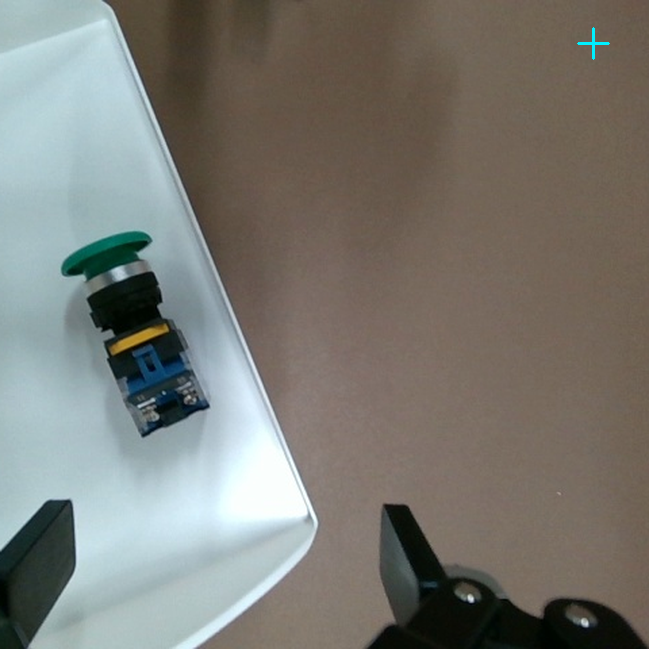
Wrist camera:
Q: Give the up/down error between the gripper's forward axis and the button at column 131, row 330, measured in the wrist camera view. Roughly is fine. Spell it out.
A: Fifty-three millimetres up.
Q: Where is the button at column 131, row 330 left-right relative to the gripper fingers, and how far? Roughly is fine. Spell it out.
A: Forty-two millimetres to the left.
